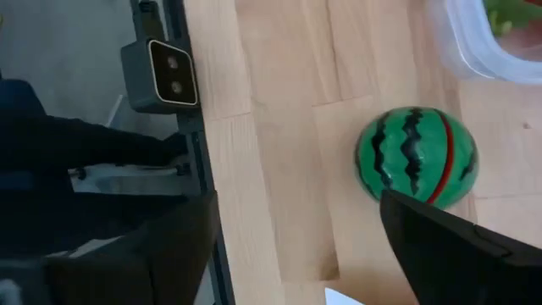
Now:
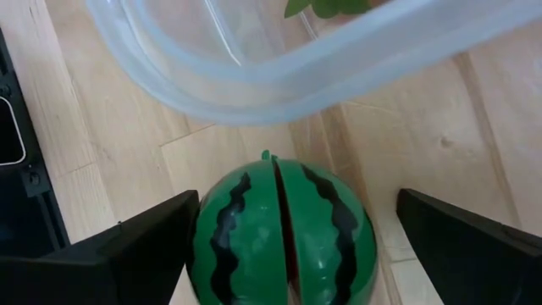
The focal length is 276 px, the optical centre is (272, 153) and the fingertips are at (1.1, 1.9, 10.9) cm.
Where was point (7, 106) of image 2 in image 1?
[187, 58]
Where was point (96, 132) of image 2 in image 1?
[258, 90]
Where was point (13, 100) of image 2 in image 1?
[190, 55]
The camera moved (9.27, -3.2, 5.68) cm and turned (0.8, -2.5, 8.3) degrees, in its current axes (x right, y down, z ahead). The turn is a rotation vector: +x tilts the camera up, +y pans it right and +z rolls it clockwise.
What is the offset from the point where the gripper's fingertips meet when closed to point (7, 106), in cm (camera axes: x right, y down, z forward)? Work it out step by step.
In image 1: (187, 58)
Lens distortion: small
Without the rotation = (187, 58) rotated by (-0.8, 2.5, -8.3) degrees = (188, 76)
Shift in x = 188 - 7 = 181 px
Pixels from centre = 188 - 272 = -84 px
Depth = (focal length · move right - pixels from centre · move ahead) / shift = (276 · 9.27 - (-84) · 5.68) / 181 = (2558.52 - (-477.12)) / 181 = 3035.64 / 181 = 16.8 cm
Right of the camera ≈ -16.3 cm
Down from the camera ≈ -2.9 cm
Offset = (right, down, depth) - fingertips = (-16.3, -2.9, 16.8) - (1.1, 1.9, 10.9) = (-17.4, -4.8, 5.9) cm
Would the fingertips close on that exact spot? no
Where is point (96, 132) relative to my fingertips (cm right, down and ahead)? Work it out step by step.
In image 1: (258, 90)
Lens distortion: small
Without the rotation = (258, 90) rotated by (-0.8, 2.5, -8.3) degrees = (261, 96)
Shift in x = 261 - 96 = 165 px
Pixels from centre = 261 - 272 = -11 px
Depth = (focal length · move right - pixels from centre · move ahead) / shift = (276 · 9.27 - (-11) · 5.68) / 165 = (2558.52 - (-62.48)) / 165 = 2621 / 165 = 15.9 cm
Right of the camera = (x - centre x) · depth / focal length = (96 - 272) · 15.9 / 276 = -10.1 cm
Down from the camera = (y - centre y) · depth / focal length = (132 - 153) · 15.9 / 276 = -1.2 cm
Offset = (right, down, depth) - fingertips = (-10.1, -1.2, 15.9) - (1.1, 1.9, 10.9) = (-11.2, -3.1, 5.0) cm
Would the fingertips close on that exact spot? no
